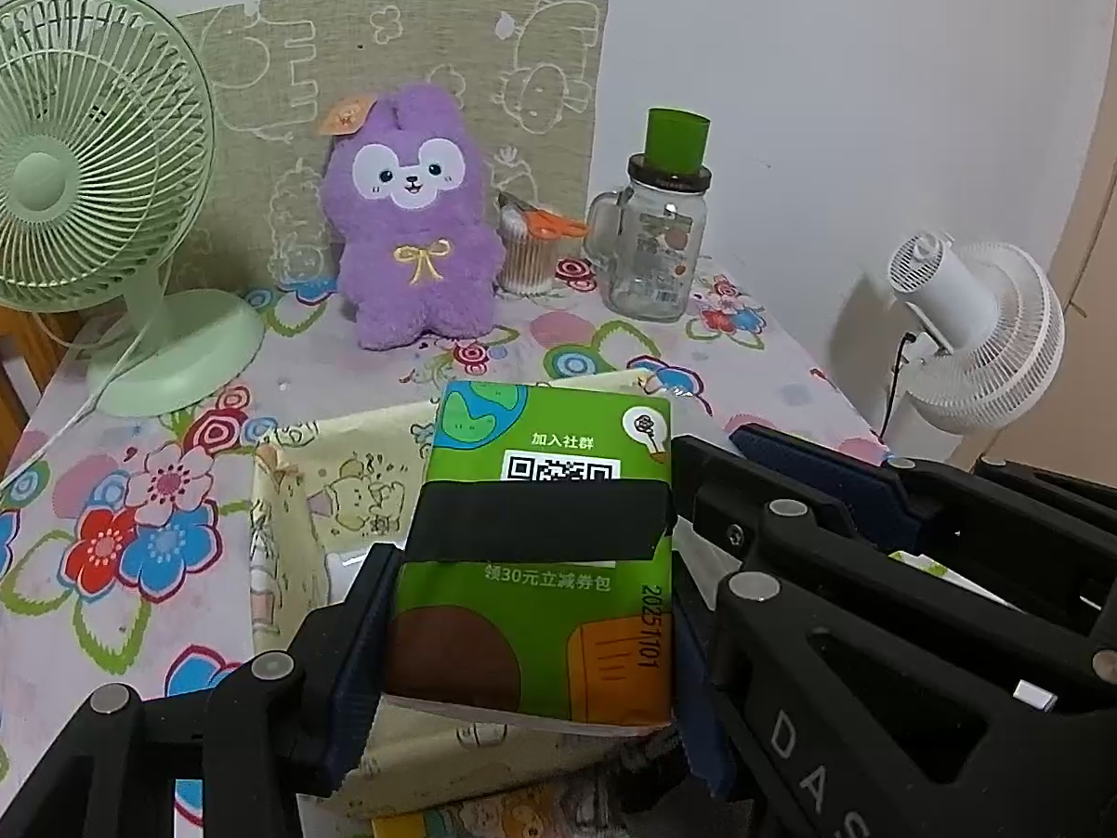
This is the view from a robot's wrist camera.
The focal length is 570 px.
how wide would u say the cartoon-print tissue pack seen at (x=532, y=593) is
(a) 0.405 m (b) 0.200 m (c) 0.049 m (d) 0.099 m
c
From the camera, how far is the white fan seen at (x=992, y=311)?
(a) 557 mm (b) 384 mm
a
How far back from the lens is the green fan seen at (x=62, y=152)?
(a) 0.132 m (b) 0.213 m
b
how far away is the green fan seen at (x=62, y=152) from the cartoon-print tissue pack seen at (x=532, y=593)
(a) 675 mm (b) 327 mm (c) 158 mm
b
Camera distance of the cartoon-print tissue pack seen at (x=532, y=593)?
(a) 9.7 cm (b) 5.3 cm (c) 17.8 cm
a
